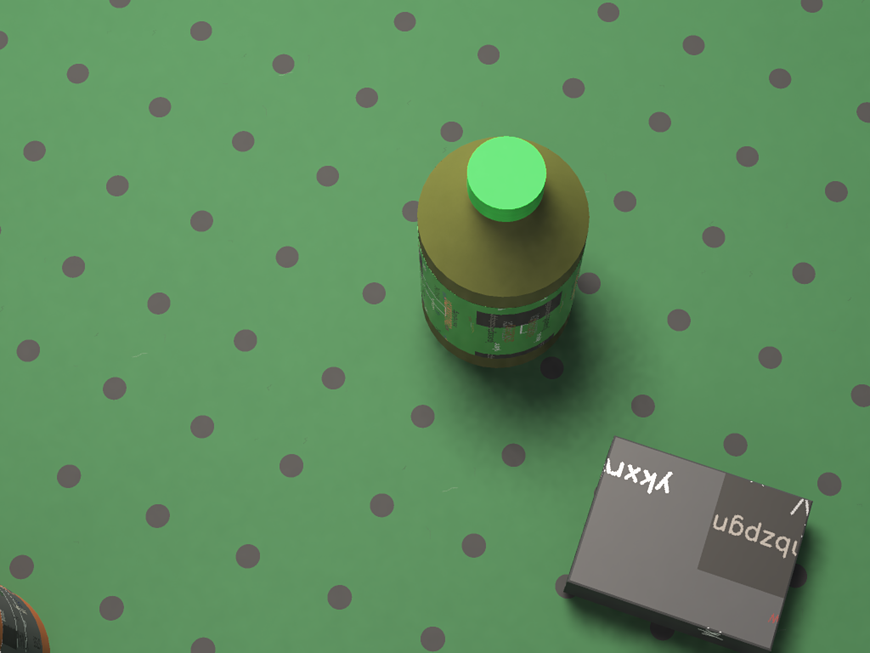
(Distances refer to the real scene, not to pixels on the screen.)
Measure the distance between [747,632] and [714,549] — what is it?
3.7 centimetres

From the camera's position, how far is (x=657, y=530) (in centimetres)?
70.2

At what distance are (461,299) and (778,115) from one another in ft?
0.698

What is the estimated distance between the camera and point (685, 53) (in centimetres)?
80.4

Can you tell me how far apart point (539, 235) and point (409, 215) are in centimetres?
14.2

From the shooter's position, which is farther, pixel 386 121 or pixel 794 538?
pixel 386 121

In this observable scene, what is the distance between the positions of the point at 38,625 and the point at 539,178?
11.45 inches

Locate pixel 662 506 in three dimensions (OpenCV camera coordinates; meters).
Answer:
(0.097, 0.077, 0.705)

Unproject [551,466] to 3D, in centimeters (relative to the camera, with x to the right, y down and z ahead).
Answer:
(5.2, 6.3, 74.1)

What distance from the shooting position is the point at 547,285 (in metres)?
0.662

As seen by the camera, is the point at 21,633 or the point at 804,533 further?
the point at 804,533

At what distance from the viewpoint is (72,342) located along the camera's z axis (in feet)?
2.498

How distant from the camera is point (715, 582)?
0.695 m

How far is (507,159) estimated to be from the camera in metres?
0.631

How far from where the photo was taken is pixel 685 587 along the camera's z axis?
27.35 inches

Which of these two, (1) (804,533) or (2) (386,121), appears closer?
(1) (804,533)

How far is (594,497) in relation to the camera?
70.8 centimetres
